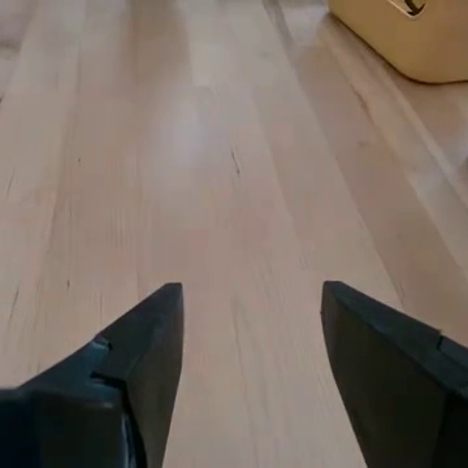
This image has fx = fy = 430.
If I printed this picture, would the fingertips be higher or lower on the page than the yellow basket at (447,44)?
lower
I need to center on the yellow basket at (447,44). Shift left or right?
right
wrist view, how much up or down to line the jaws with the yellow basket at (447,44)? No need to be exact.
up 8 centimeters
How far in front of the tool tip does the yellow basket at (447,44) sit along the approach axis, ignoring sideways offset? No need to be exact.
30 centimeters
